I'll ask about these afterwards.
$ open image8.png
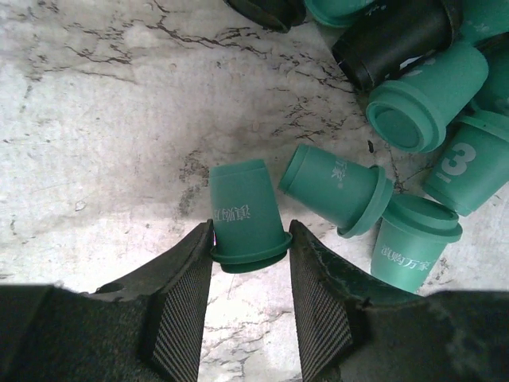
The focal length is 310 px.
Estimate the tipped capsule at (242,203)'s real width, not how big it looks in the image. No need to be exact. 3 cm
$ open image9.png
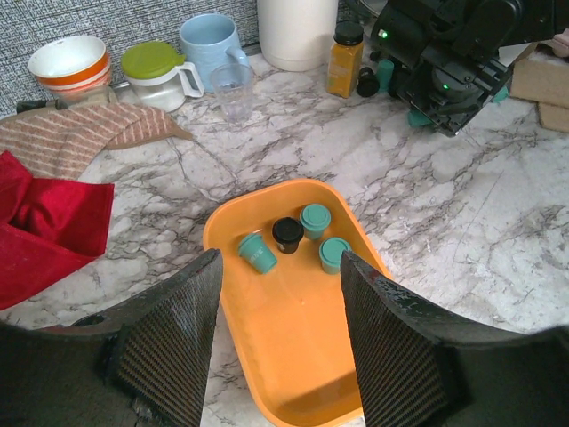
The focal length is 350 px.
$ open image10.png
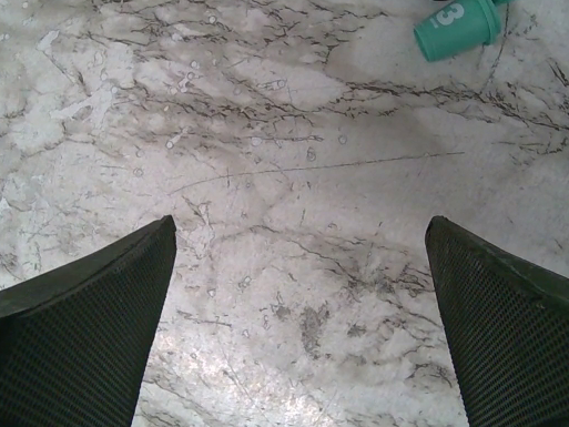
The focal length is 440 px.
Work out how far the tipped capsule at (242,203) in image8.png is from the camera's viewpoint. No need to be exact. 13 cm
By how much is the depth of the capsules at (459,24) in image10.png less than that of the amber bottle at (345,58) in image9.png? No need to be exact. 27 cm
